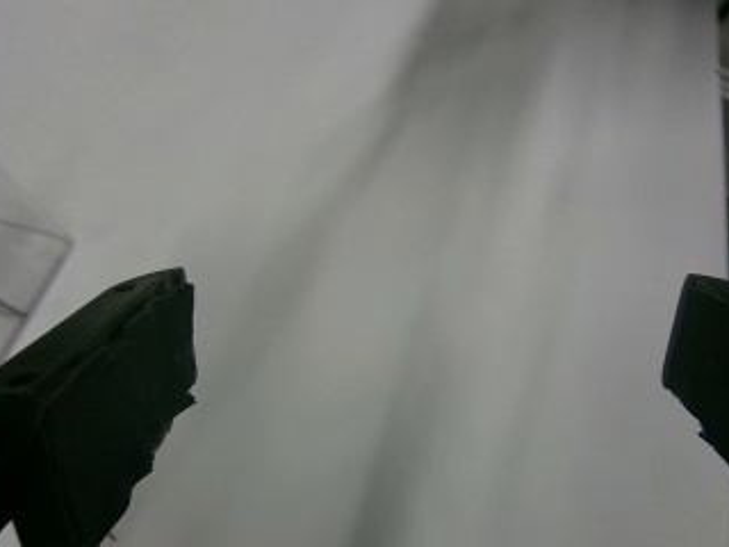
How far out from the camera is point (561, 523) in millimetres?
181

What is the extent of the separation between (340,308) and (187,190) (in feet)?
0.327

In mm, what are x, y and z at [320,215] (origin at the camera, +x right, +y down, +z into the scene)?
(-21, -28, 241)

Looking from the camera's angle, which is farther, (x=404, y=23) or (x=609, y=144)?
(x=404, y=23)

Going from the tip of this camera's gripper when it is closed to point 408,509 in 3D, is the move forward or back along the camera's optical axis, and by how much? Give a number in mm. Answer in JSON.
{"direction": "forward", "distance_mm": 71}

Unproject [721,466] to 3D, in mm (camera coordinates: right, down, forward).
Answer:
(142, 77, 190)

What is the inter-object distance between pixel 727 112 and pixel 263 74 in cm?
116.6

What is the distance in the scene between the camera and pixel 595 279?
226mm

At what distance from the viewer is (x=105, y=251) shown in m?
0.231

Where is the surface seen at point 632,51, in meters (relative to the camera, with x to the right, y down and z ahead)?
(0.164, -0.136, 0.295)

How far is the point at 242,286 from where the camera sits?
224mm

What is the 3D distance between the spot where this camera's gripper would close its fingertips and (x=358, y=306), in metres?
0.109

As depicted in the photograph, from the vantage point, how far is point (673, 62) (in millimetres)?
290

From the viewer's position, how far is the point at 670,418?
0.198 meters

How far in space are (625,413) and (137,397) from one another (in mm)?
193

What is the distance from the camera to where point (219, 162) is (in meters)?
0.255

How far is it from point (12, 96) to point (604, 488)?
34.9 centimetres

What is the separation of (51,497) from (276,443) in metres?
0.140

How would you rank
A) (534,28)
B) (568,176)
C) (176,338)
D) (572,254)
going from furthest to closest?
(534,28)
(568,176)
(572,254)
(176,338)

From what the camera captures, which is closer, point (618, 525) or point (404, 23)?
point (618, 525)

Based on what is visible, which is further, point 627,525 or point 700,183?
point 700,183

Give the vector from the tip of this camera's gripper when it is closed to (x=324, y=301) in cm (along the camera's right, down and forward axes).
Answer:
(-3.2, 0.6, 10.9)

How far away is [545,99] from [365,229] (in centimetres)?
13.4

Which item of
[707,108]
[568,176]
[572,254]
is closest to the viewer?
[572,254]

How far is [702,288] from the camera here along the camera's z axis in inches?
3.13

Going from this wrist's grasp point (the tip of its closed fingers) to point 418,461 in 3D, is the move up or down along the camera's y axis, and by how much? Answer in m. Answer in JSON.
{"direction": "down", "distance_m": 0.066}

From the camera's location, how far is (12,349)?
209 millimetres
